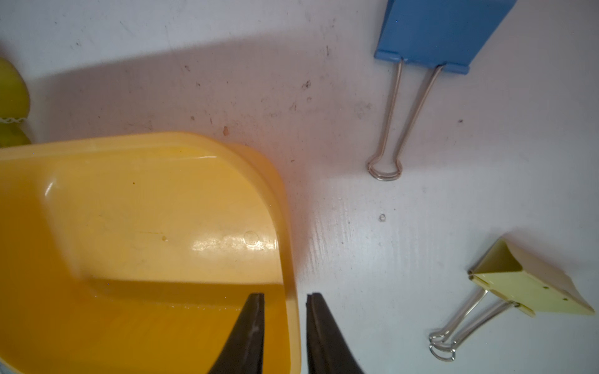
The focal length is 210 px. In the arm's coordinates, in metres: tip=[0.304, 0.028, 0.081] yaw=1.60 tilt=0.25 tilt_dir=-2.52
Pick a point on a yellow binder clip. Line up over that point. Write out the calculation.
Yellow binder clip: at (533, 287)
Spot straight below the gripper: (295, 289)
Gap right in the picture ≈ 0.144 m
Gap up in the picture ≈ -0.015 m
Picture right, in the arm's axes = (cos(yaw), sin(yaw)) = (cos(1.60), sin(1.60)) = (-0.029, 1.000)
Picture up, in the arm's axes = (-sin(yaw), cos(yaw)) = (-1.000, -0.029)
Move = gap right × picture right + gap up × picture up = 0.144 × (-0.029, 1.000) + (-0.015) × (-1.000, -0.029) = (0.011, 0.144) m
New position = tip + move = (0.304, 0.028) + (0.011, 0.144) = (0.315, 0.172) m
Distance to move = √(0.011² + 0.144²) = 0.144 m
Lined up already (within 0.02 m)? 0.144 ≥ 0.02, so no
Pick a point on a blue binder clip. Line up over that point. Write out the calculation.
Blue binder clip: at (435, 34)
Spot straight below the gripper: (295, 289)
Gap right in the picture ≈ 0.066 m
Gap up in the picture ≈ 0.118 m
Picture right, in the arm's axes = (cos(yaw), sin(yaw)) = (cos(1.60), sin(1.60)) = (-0.029, 1.000)
Picture up, in the arm's axes = (-sin(yaw), cos(yaw)) = (-1.000, -0.029)
Move = gap right × picture right + gap up × picture up = 0.066 × (-0.029, 1.000) + 0.118 × (-1.000, -0.029) = (-0.120, 0.063) m
New position = tip + move = (0.304, 0.028) + (-0.120, 0.063) = (0.184, 0.091) m
Distance to move = √((-0.120)² + 0.063²) = 0.136 m
Lined up already (within 0.02 m)? 0.136 ≥ 0.02, so no
